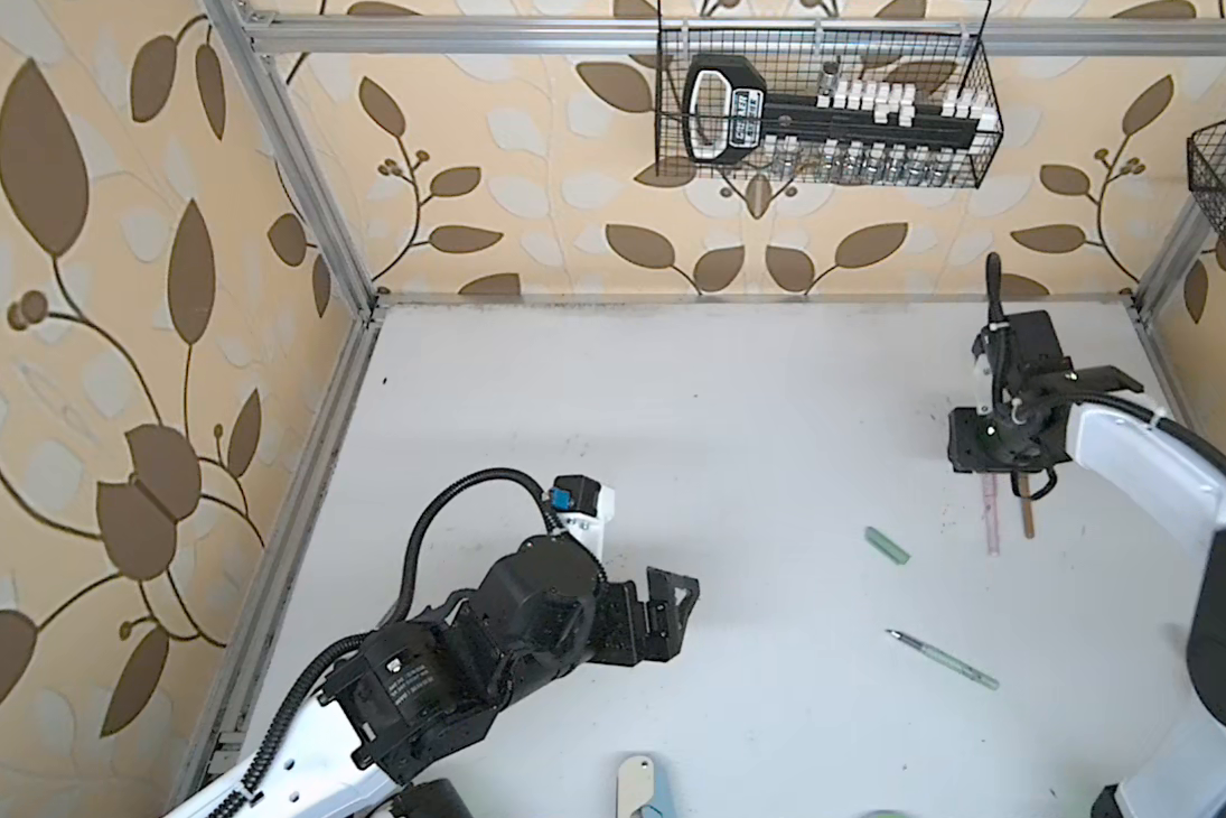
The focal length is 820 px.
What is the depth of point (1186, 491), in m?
0.542
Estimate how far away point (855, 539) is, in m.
0.978
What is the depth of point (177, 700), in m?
0.844
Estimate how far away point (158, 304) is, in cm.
83.3
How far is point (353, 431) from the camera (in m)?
1.100
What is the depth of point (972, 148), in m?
0.861
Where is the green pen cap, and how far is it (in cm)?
(872, 535), 97.2 cm
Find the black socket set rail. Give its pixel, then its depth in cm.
(731, 113), 84.7 cm
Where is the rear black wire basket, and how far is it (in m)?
(754, 90), 0.827 m
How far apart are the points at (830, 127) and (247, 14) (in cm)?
65.9
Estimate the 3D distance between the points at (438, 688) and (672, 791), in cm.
40.1
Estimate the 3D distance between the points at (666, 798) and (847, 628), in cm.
26.0
